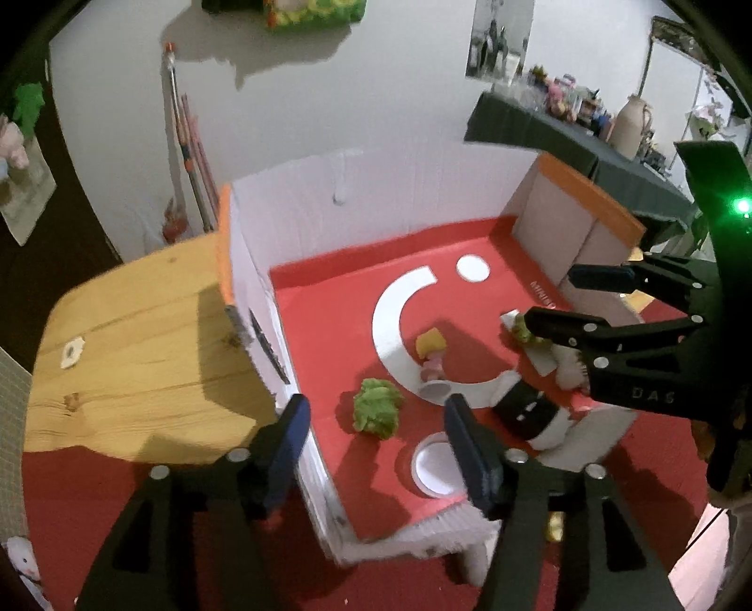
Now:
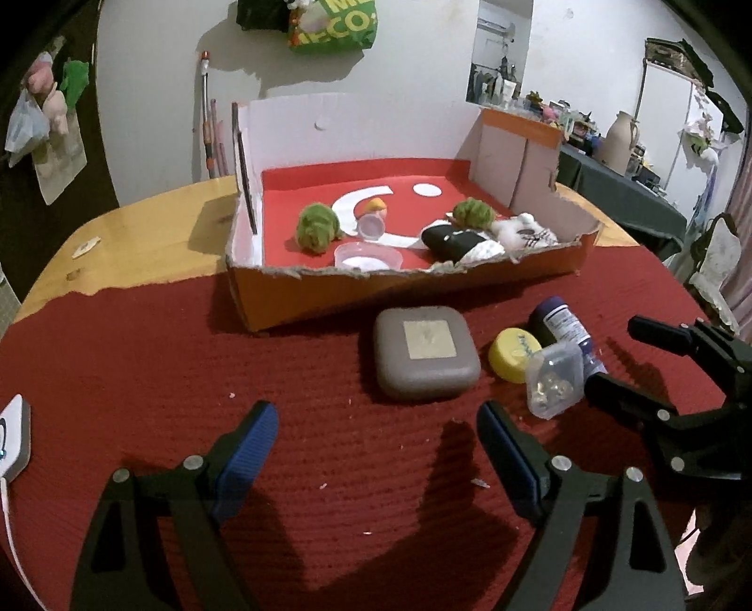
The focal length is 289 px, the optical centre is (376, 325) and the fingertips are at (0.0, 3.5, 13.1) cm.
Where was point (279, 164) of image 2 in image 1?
[291, 257]
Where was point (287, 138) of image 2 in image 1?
[299, 220]
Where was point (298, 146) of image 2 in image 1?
[313, 229]
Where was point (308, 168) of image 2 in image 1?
[329, 257]
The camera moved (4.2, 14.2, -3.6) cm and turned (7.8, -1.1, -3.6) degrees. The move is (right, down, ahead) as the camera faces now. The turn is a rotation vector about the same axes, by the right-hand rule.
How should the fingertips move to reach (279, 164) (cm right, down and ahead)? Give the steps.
Same point in image 1: (291, 257)
Lens distortion: too large to triangulate
Depth ≈ 25.8 cm
Right of the camera ≈ -10.2 cm
Down from the camera ≈ -17.0 cm
From the fingertips = (right, down, depth) - fingertips = (-10.2, -17.0, 25.8) - (0.0, 3.5, 13.1) = (-10.2, -20.5, 12.7) cm
Is that point where the fingertips would close? no
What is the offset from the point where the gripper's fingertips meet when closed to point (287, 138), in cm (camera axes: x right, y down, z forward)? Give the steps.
Same point in image 1: (299, 220)
Lens distortion: too large to triangulate
Depth ≈ 24.2 cm
Right of the camera ≈ -9.2 cm
Down from the camera ≈ -19.2 cm
From the fingertips = (right, down, depth) - fingertips = (-9.2, -19.2, 24.2) - (0.0, 3.5, 13.1) = (-9.2, -22.7, 11.1) cm
Is that point where the fingertips would close? no
